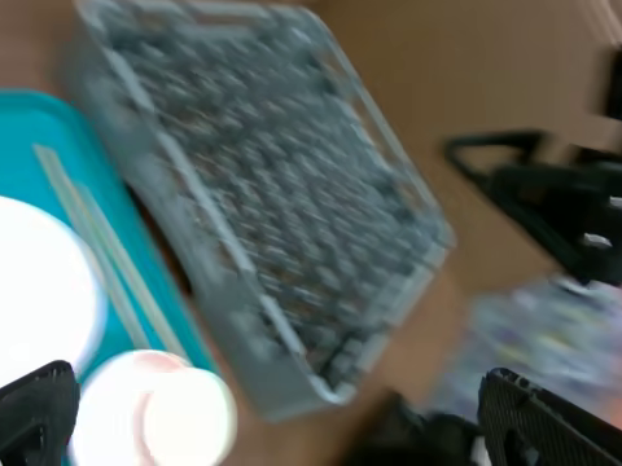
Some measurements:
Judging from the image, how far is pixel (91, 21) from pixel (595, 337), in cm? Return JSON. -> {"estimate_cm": 100.2}
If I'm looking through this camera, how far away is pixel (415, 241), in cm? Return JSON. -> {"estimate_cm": 78.5}
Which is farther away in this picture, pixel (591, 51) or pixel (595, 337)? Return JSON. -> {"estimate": "pixel (595, 337)"}
